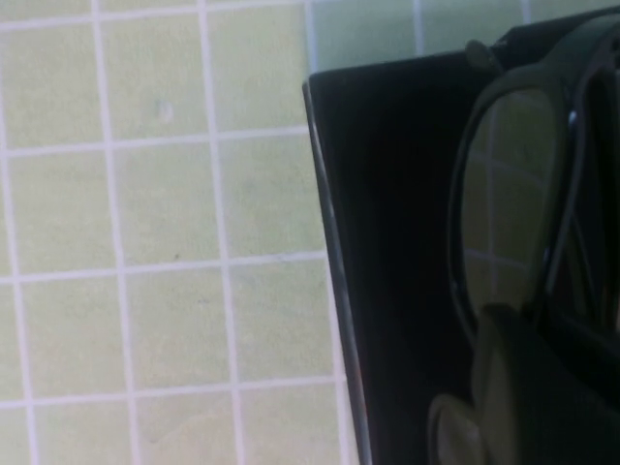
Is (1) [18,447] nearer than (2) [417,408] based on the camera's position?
No

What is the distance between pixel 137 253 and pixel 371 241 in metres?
0.098

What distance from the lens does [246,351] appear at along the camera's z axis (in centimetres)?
23.5

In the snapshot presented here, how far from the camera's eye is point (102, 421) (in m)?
0.236

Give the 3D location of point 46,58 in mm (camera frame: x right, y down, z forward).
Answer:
(-105, -75, 237)

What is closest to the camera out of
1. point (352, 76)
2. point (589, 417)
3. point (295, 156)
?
point (589, 417)

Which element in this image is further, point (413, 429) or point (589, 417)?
point (413, 429)

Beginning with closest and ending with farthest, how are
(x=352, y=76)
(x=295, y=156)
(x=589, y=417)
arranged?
(x=589, y=417), (x=352, y=76), (x=295, y=156)

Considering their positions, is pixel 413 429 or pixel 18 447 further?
pixel 18 447

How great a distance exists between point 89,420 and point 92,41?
0.498 ft

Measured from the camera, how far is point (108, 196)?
23.7cm

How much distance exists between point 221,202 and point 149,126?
0.137ft

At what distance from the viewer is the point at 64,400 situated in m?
0.237

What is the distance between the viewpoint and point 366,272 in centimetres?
19.7

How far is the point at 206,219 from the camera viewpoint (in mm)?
236

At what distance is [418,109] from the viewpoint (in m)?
0.195

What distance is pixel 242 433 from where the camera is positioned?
0.235 m

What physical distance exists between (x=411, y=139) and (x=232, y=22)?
0.304 feet

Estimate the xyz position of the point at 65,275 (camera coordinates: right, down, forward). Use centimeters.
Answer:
(-9.7, 1.2, 23.7)

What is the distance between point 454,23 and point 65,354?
0.665 feet

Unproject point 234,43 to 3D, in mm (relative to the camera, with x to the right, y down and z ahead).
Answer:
(-29, -80, 235)

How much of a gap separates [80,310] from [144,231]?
41 mm

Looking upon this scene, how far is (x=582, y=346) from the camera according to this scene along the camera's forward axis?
0.097m
